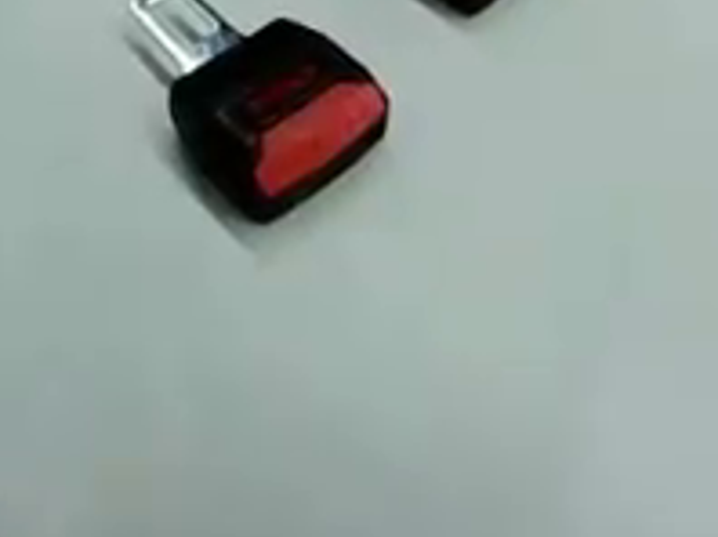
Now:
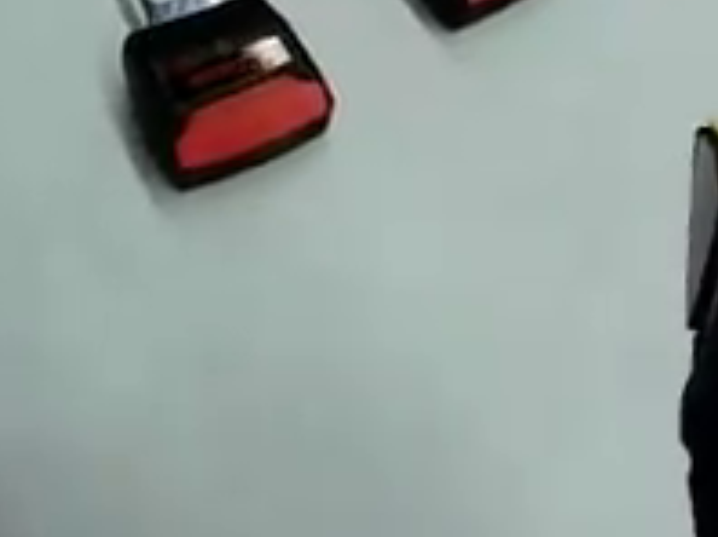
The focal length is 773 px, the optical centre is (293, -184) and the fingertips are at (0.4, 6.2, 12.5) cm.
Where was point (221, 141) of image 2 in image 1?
[295, 161]
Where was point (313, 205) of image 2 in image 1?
[392, 201]
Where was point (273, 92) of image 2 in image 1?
[334, 102]
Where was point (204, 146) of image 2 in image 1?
[281, 171]
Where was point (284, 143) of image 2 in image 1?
[354, 150]
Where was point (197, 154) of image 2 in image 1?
[276, 180]
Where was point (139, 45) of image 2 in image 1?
[187, 90]
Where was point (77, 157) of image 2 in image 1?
[150, 211]
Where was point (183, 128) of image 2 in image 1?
[258, 157]
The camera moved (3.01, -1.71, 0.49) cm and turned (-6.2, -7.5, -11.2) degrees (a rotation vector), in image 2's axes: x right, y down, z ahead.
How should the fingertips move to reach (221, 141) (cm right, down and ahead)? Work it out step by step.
In image 1: (295, 161)
Lens distortion: large, but it has little effect on this depth
Without the rotation = (295, 161) rotated by (6.2, 7.5, 11.2) degrees = (337, 70)
Shift in x = 337 - 221 = 116 px
Pixels from centre = 337 - 293 = 44 px
Depth = (focal length * move right - pixels from centre * move ahead) / shift = (773 * 3.01 - 44 * 0.49) / 116 = (2326.73 - 21.56) / 116 = 2305.17 / 116 = 19.9 cm
Right of the camera ≈ -2.0 cm
Down from the camera ≈ 8.9 cm
Offset = (right, down, depth) - fingertips = (-2.0, 8.9, 19.9) - (0.4, 6.2, 12.5) = (-2.4, 2.7, 7.4) cm
Between the fingers? no
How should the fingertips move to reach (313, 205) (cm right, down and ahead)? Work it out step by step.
In image 1: (392, 201)
Lens distortion: large, but it has little effect on this depth
Without the rotation = (392, 201) rotated by (6.2, 7.5, 11.2) degrees = (422, 129)
Shift in x = 422 - 313 = 109 px
Pixels from centre = 422 - 293 = 129 px
Depth = (focal length * move right - pixels from centre * move ahead) / shift = (773 * 3.01 - 129 * 0.49) / 109 = (2326.73 - 63.21) / 109 = 2263.52 / 109 = 20.8 cm
Right of the camera ≈ 0.6 cm
Down from the camera ≈ 11.5 cm
Offset = (right, down, depth) - fingertips = (0.6, 11.5, 20.8) - (0.4, 6.2, 12.5) = (0.2, 5.3, 8.3) cm
Between the fingers? no
